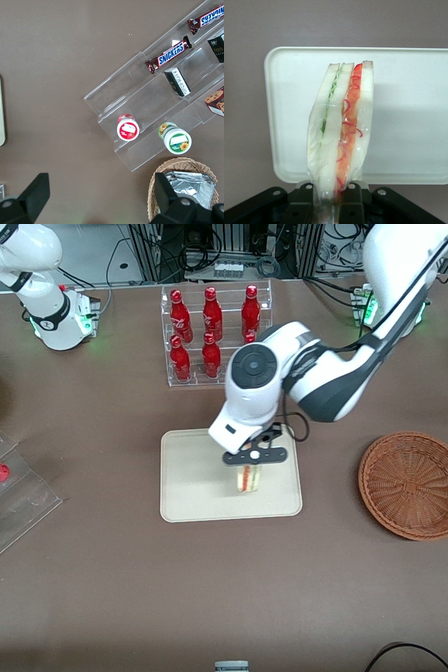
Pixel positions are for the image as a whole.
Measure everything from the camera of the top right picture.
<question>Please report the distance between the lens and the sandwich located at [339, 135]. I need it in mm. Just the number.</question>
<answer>128</answer>
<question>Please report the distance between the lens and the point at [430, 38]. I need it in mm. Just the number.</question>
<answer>308</answer>
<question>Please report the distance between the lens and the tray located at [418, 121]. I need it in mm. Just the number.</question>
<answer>339</answer>
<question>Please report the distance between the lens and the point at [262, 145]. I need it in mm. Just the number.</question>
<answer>379</answer>
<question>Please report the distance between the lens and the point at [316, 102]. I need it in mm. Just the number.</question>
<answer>155</answer>
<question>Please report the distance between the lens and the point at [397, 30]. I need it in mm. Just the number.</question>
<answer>311</answer>
